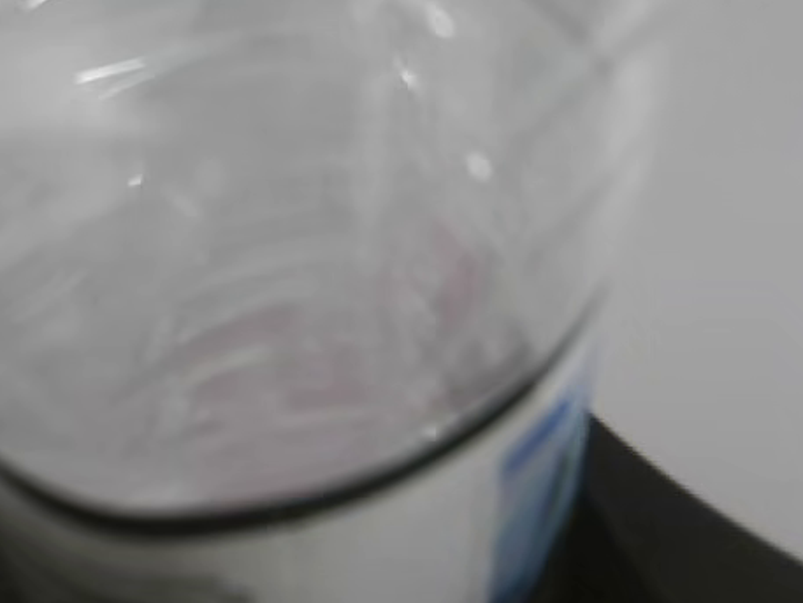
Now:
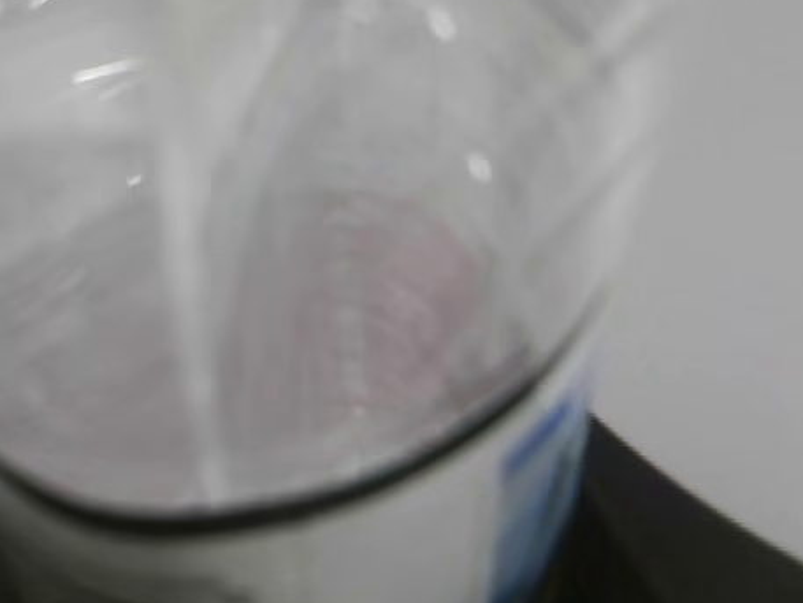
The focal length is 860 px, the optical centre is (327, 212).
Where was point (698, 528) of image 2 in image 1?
on the gripper
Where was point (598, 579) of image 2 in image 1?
on the gripper
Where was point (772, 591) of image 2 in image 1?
on the gripper
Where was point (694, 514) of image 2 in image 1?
on the gripper
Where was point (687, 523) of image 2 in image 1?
on the gripper
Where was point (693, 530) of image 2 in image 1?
on the gripper
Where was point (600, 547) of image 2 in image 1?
on the gripper
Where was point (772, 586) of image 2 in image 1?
on the gripper
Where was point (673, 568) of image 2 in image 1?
on the gripper
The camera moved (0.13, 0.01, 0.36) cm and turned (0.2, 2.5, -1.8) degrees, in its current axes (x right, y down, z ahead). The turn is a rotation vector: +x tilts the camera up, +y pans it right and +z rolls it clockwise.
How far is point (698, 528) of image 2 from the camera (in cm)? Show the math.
Same point in image 1: it moves with the camera, so can't triangulate
Estimated depth ~ 7.4 cm
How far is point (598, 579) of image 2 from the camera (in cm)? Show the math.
Same point in image 1: it moves with the camera, so can't triangulate
Estimated depth ~ 6.7 cm
